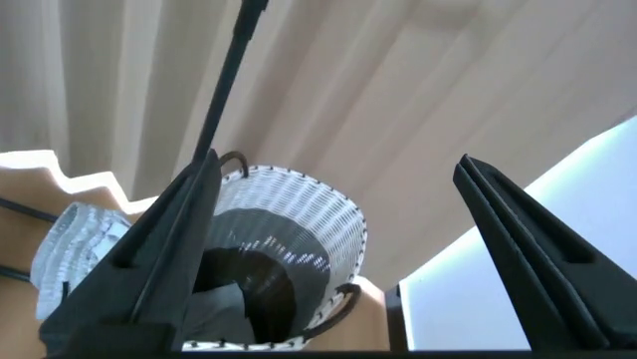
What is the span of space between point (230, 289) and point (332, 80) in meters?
0.617

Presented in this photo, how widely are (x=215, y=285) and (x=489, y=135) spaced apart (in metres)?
0.801

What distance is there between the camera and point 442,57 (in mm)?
699

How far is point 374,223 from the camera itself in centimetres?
101.1

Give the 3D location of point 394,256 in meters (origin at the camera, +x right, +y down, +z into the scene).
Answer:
(0.266, 0.255, 1.094)

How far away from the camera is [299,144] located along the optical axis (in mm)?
780

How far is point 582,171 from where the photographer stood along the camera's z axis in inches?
29.18

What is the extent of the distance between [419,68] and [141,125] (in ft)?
2.326

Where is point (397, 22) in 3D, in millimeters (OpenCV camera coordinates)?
(170, -331, 670)

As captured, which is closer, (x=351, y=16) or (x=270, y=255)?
(x=351, y=16)

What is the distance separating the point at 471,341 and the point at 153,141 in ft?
3.261

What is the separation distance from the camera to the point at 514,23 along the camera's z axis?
25.39 inches

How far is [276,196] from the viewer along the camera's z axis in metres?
0.751

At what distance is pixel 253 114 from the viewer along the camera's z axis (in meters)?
0.804

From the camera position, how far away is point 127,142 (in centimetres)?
88.9

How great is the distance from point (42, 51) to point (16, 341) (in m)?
0.608

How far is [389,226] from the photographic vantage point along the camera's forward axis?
1011 mm

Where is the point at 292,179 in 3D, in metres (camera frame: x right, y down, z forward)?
(-0.053, -0.002, 0.720)

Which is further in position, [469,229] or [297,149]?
[469,229]

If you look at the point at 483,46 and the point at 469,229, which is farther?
the point at 469,229

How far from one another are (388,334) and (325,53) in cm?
88.9
